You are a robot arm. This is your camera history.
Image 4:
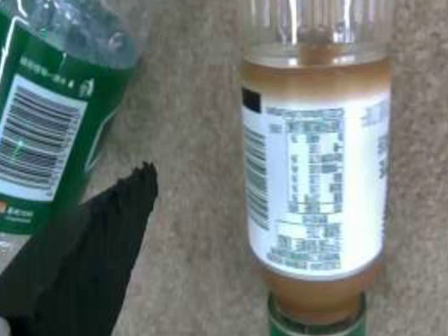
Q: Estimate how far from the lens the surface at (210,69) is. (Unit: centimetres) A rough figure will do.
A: around 18 centimetres
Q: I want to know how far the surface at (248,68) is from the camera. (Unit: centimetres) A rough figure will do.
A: around 13 centimetres
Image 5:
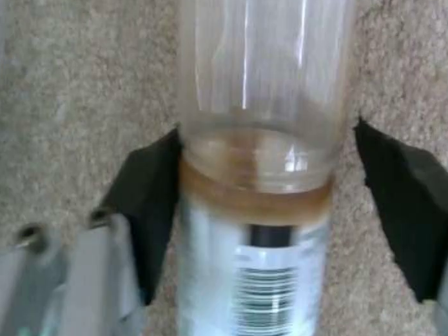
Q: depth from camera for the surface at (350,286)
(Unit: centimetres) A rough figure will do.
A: around 16 centimetres
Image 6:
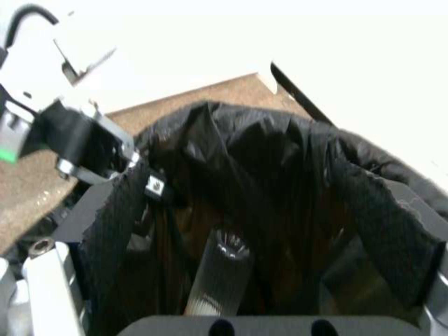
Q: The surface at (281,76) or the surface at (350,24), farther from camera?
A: the surface at (281,76)
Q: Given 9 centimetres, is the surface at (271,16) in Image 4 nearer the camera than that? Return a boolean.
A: false
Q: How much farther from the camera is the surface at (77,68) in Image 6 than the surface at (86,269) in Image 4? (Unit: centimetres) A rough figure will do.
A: 8 centimetres
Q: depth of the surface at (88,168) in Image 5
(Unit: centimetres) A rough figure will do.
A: around 14 centimetres
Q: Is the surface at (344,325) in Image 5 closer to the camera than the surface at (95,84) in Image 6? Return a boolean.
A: true
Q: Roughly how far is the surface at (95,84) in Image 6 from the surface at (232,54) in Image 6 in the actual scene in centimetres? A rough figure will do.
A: around 58 centimetres
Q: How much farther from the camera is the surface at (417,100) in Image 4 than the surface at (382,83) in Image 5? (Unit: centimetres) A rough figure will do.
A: 4 centimetres
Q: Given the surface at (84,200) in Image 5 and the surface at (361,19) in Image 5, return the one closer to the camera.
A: the surface at (361,19) in Image 5
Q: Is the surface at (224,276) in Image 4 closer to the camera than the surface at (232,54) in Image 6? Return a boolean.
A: true
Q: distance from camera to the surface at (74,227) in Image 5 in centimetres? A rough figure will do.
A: around 15 centimetres
